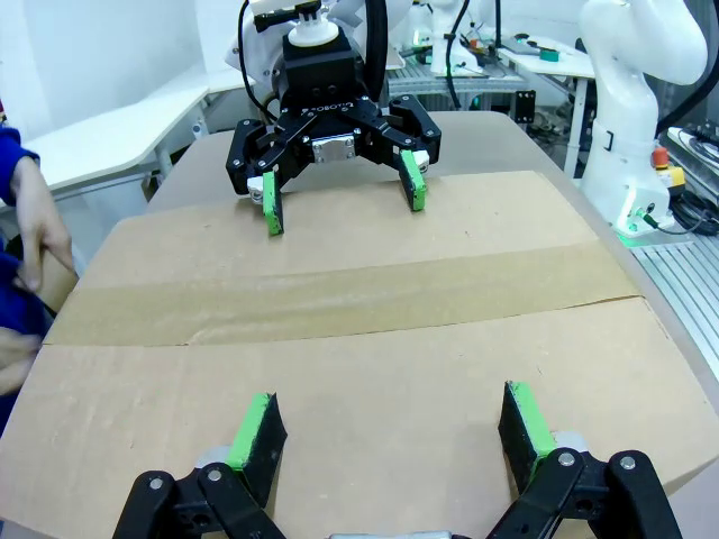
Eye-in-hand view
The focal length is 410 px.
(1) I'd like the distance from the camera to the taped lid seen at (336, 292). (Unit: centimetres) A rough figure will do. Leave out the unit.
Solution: 21
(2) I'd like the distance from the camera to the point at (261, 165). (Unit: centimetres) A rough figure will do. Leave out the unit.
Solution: 26
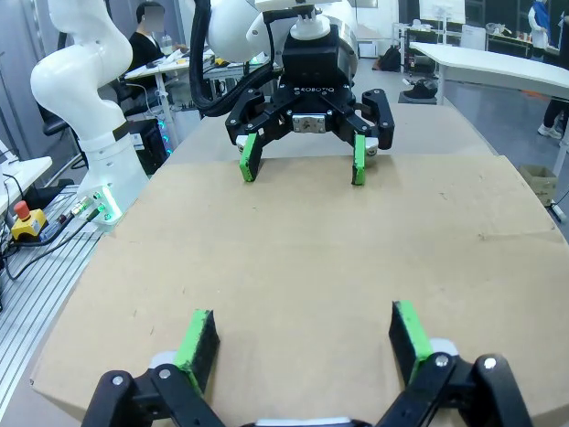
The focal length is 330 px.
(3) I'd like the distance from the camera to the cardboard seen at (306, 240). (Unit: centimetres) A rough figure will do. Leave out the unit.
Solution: 20
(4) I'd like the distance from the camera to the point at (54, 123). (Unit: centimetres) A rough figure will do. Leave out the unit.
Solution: 189
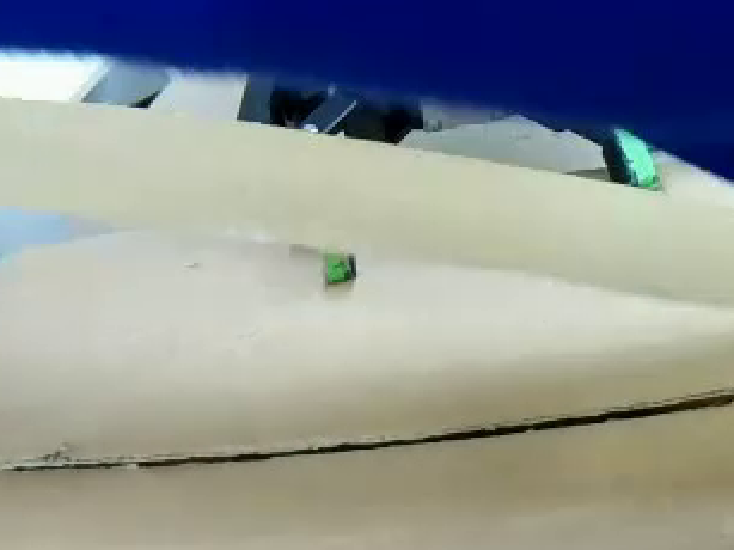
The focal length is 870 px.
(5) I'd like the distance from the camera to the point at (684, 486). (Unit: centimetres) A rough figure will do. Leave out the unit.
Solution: 18
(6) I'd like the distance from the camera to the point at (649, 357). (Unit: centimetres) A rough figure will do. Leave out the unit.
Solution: 21
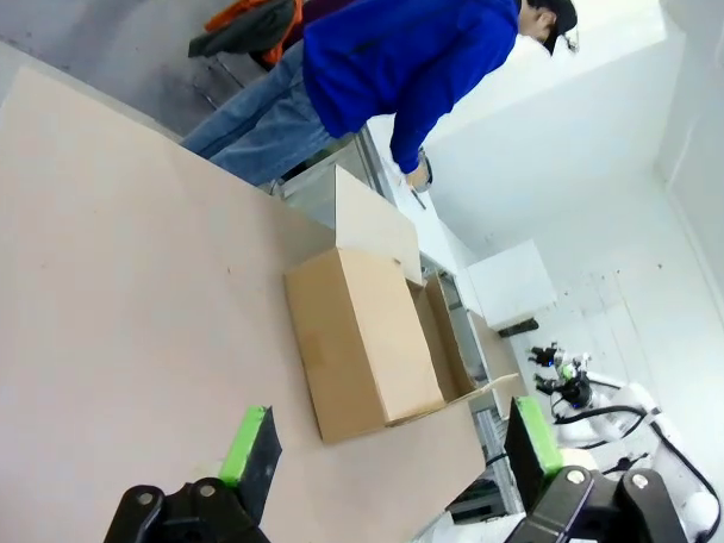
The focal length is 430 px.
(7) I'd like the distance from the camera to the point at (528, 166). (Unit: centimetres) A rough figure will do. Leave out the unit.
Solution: 255
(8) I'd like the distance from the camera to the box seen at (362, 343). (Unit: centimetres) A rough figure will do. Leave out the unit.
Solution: 53
